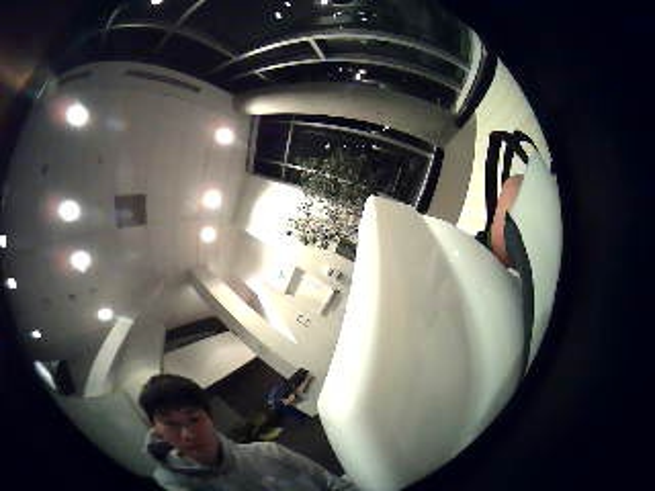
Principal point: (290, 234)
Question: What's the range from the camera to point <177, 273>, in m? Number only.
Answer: 3.351

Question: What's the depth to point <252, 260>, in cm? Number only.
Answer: 408.8

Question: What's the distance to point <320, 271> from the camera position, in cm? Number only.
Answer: 306.7

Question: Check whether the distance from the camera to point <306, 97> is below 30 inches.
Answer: no

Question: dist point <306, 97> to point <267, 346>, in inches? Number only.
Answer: 156.6

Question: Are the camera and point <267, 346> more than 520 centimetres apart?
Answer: no

